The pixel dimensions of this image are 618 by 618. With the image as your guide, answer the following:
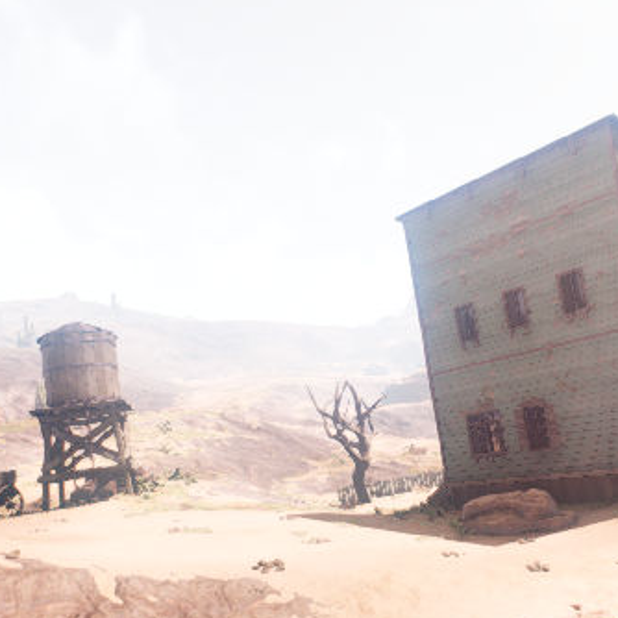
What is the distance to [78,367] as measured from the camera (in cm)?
2285

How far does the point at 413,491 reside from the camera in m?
30.4

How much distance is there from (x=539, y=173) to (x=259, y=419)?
38.8 metres

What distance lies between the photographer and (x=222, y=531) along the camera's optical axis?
15838 millimetres

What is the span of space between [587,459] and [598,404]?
1.75 metres

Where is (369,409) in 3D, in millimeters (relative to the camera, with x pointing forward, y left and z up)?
(28698, -3100, -5034)

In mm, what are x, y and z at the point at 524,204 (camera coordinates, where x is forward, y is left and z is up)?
(18828, -7080, 3357)

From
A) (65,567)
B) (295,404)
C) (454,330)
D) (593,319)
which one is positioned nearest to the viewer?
(65,567)

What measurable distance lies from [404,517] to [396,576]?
9.85 m

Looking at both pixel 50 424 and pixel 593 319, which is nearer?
pixel 593 319

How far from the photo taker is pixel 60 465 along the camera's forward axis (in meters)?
24.0

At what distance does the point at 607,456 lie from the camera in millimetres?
16030

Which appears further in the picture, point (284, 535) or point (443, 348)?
point (443, 348)

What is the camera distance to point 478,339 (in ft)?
64.8

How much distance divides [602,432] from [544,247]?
6058 mm

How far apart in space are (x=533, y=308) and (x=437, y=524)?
7.50 m

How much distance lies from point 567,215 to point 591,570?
1139cm

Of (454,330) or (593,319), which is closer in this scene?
(593,319)

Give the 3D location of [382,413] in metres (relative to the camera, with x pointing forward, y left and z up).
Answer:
(64.88, -8.46, -11.83)

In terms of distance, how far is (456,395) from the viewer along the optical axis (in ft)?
66.8

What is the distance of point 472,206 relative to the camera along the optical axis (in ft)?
66.8

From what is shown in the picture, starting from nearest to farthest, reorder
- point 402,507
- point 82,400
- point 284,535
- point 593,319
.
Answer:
point 284,535 < point 593,319 < point 82,400 < point 402,507

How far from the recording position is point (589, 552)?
36.3 feet
